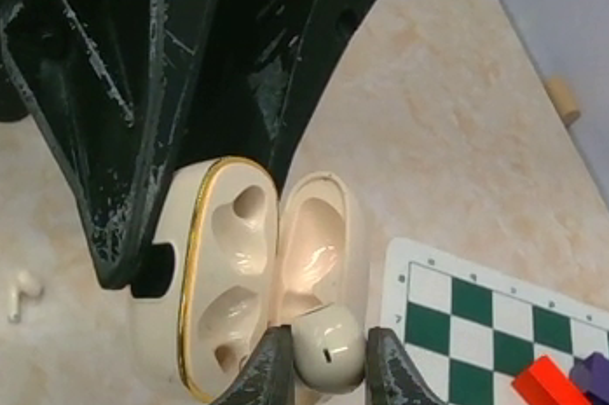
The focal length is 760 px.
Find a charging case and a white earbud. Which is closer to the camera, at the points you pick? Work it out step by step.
Charging case: pixel (250, 264), depth ≈ 16.7 cm
White earbud: pixel (327, 330), depth ≈ 14.3 cm
Depths: 14.3 < 16.7
Closer to the camera: white earbud
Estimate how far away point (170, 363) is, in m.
0.157
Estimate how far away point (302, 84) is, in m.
0.193
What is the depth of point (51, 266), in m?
0.466
